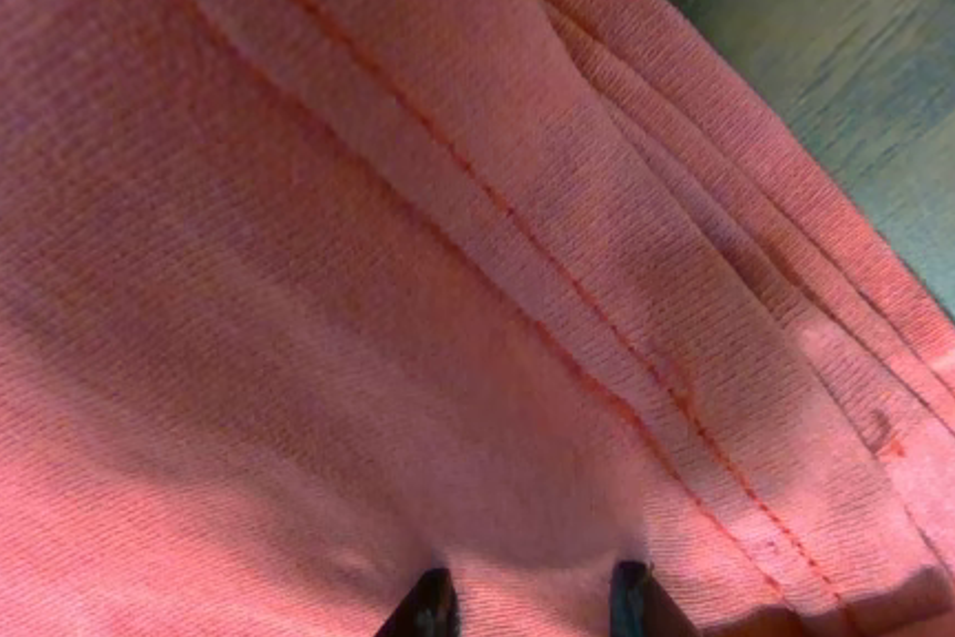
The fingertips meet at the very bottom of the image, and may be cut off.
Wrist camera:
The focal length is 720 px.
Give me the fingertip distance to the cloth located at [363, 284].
5.1 cm
